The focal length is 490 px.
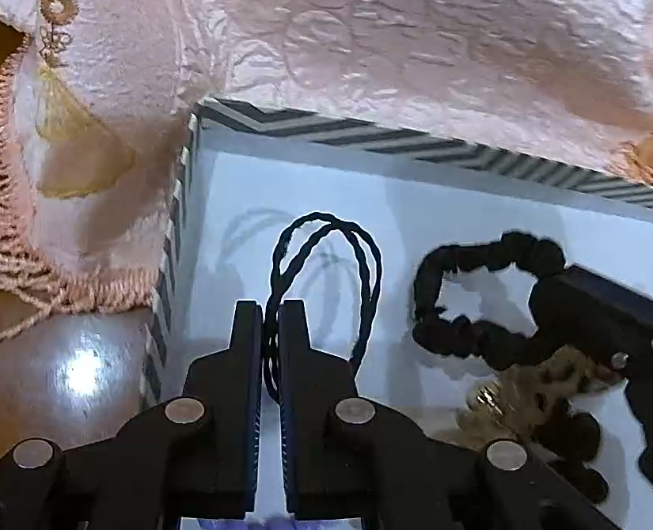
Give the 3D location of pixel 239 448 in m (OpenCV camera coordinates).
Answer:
(-0.014, 0.032, 0.079)

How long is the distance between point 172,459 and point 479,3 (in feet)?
0.583

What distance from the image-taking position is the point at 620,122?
0.793 feet

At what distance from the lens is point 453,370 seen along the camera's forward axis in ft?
0.647

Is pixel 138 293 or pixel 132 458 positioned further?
pixel 138 293

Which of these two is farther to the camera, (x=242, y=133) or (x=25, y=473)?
(x=242, y=133)

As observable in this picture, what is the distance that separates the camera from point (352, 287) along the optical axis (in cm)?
19.2

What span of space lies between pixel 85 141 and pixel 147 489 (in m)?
0.109

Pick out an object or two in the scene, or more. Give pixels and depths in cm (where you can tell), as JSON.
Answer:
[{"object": "black scrunchie", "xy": [486, 300], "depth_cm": 20.9}, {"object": "thin black braided hair tie", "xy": [335, 261]}, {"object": "leopard bow scrunchie", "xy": [541, 395], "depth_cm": 18.4}]

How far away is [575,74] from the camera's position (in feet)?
0.652

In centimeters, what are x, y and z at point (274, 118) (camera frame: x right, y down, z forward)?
(-1.8, -5.2, 16.5)

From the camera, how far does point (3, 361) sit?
153mm

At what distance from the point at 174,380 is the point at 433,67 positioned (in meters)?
0.172

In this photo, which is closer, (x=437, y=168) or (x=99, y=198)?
(x=99, y=198)

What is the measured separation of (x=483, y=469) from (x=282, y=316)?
0.196 ft

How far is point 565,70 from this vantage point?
19.7 cm

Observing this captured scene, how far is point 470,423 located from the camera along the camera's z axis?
0.186 m

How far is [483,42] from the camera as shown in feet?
0.608
